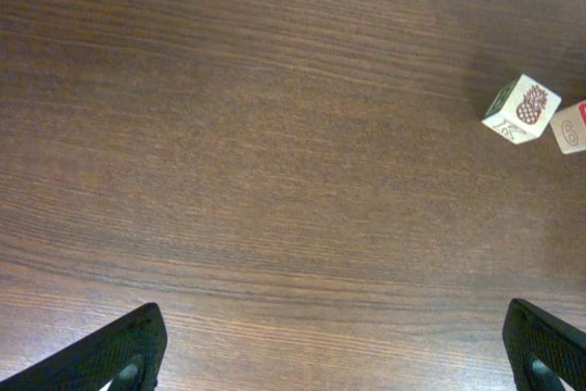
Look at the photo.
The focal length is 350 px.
tool tip to the pale block seen at (521, 112), in tool frame
A rough figure will do. right 5 in, then up 1 in, then forward 6 in
